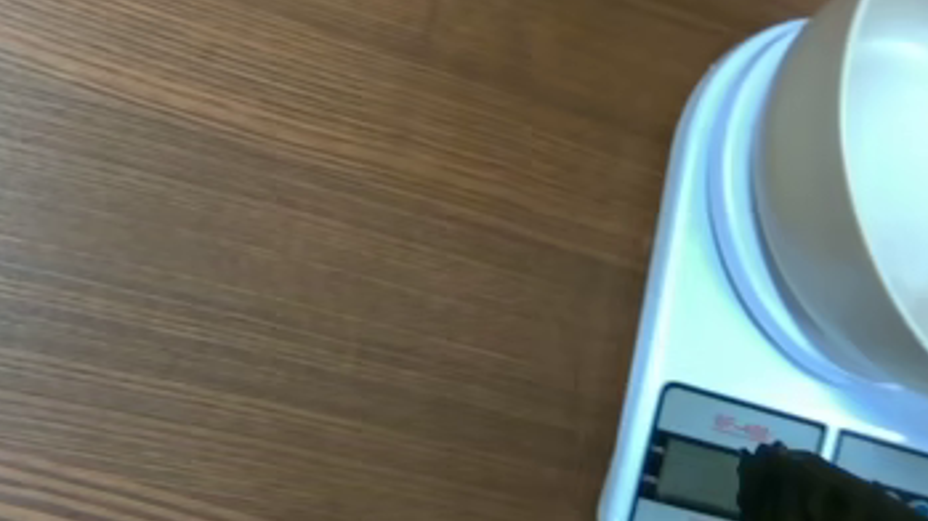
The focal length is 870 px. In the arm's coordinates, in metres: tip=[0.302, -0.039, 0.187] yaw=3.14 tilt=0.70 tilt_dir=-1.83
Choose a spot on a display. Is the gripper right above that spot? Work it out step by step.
Display: at (700, 469)
Going straight down, the gripper lands at: (236, 410)
Offset right in the picture ≈ 0.160 m
Offset up in the picture ≈ -0.020 m
Picture right, in the arm's axes = (cos(yaw), sin(yaw)) = (cos(3.14), sin(3.14)) = (-1.000, 0.002)
Picture up, in the arm's axes = (-sin(yaw), cos(yaw)) = (-0.002, -1.000)
Move = offset right * picture right + offset up * picture up = 0.160 * (-1.000, 0.002) + (-0.020) * (-0.002, -1.000) = (-0.160, 0.020) m
Goal = tip + move = (0.302, -0.039) + (-0.160, 0.020) = (0.142, -0.019) m
Length of the move = sqrt((-0.160)^2 + 0.020^2) = 0.161 m
Lined up (within 0.02 m)? 0.161 >= 0.02, so no
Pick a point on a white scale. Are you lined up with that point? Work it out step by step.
White scale: at (737, 389)
Going straight down, the gripper lands at: (236, 410)
Offset right in the picture ≈ 0.174 m
Offset up in the picture ≈ 0.007 m
Picture right, in the arm's axes = (cos(yaw), sin(yaw)) = (cos(3.14), sin(3.14)) = (-1.000, 0.002)
Picture up, in the arm's axes = (-sin(yaw), cos(yaw)) = (-0.002, -1.000)
Move = offset right * picture right + offset up * picture up = 0.174 * (-1.000, 0.002) + 0.007 * (-0.002, -1.000) = (-0.174, -0.007) m
Goal = tip + move = (0.302, -0.039) + (-0.174, -0.007) = (0.128, -0.046) m
Length of the move = sqrt((-0.174)^2 + (-0.007)^2) = 0.174 m
Lined up (within 0.02 m)? 0.174 >= 0.02, so no
